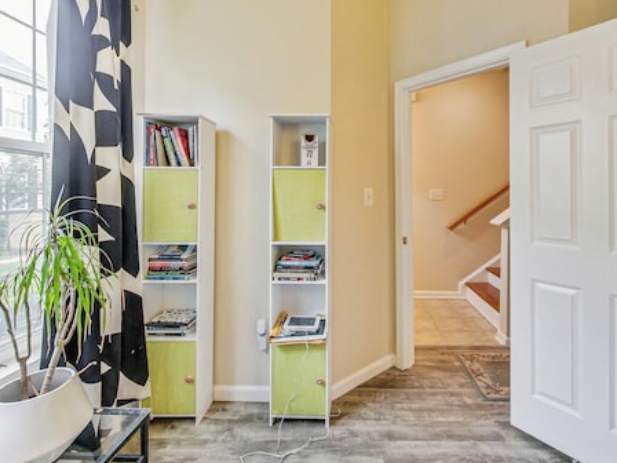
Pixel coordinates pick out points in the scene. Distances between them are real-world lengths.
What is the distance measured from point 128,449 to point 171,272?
861 millimetres

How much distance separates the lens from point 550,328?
1428 millimetres

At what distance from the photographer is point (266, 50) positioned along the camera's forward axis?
191 cm

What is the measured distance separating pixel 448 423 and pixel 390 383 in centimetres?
47

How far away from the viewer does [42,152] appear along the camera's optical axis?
1.59 m

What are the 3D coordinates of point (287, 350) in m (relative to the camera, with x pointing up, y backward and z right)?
(-0.63, -1.79, -0.09)

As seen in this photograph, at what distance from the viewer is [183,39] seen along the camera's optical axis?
1.97 metres

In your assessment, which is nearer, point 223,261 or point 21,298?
point 21,298

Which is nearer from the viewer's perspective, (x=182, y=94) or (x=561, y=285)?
(x=561, y=285)

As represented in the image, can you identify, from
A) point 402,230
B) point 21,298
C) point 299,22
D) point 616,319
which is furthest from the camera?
point 402,230

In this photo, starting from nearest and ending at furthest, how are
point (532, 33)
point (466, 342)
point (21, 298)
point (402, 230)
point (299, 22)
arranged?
point (21, 298) → point (532, 33) → point (299, 22) → point (402, 230) → point (466, 342)

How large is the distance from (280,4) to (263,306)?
1862mm

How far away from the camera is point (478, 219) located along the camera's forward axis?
3.78 meters

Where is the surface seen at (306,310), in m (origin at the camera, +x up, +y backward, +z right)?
(-0.48, -2.02, 0.01)

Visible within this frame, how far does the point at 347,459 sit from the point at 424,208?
9.81ft

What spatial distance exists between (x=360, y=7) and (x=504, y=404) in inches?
105

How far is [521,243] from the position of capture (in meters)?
1.51

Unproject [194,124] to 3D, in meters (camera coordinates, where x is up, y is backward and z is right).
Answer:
(0.64, -1.92, -0.65)

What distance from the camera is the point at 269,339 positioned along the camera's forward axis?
178 centimetres

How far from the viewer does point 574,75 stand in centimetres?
124

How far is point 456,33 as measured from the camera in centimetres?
182

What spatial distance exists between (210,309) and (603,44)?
2.35 metres
